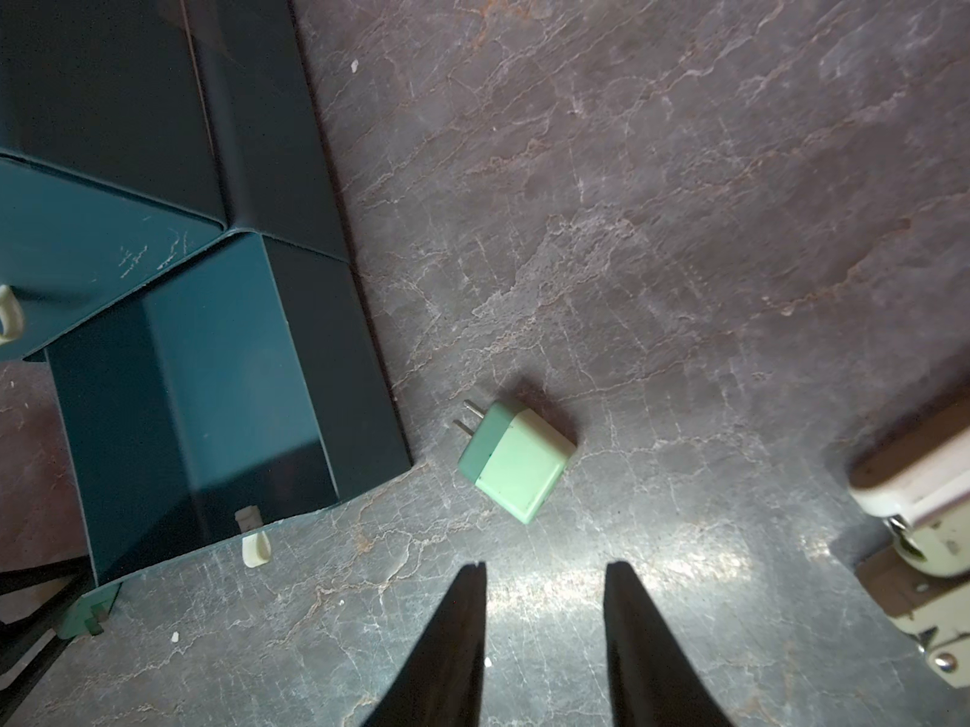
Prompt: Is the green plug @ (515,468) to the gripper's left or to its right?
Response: Left

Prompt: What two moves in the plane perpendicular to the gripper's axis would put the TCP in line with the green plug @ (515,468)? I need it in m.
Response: Left by 0.013 m, down by 0.044 m

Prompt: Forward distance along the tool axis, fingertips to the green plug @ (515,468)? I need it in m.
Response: 0.090 m

